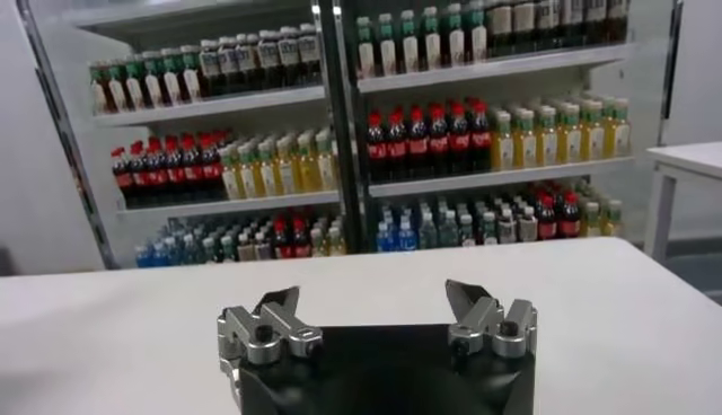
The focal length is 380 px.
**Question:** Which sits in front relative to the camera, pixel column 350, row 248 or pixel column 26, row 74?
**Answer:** pixel column 350, row 248

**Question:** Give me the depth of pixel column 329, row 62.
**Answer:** 1.18 meters

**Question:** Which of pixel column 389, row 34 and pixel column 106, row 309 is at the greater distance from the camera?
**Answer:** pixel column 389, row 34

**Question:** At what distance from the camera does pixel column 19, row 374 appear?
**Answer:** 0.45 meters

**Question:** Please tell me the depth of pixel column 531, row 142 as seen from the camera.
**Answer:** 1.29 meters

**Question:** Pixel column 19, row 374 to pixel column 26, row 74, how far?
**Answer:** 2.23 meters

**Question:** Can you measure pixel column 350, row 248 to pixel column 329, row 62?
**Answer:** 0.63 meters

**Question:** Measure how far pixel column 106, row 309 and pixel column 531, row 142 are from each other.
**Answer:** 1.27 meters

